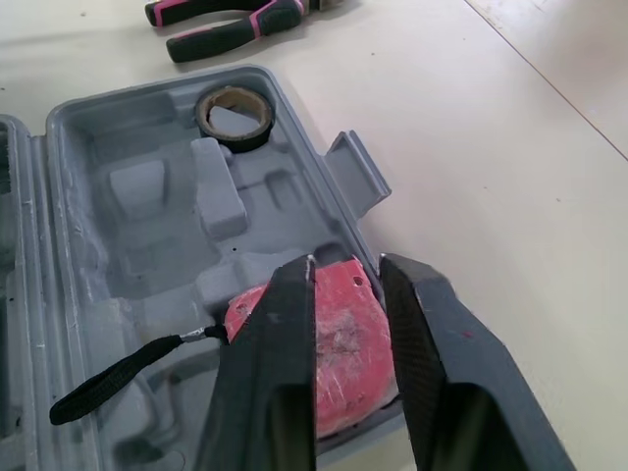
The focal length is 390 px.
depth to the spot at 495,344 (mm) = 63
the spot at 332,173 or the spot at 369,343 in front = spot at 369,343
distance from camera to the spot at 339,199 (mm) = 176
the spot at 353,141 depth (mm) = 177
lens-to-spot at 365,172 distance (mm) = 172
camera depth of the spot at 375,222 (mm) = 191
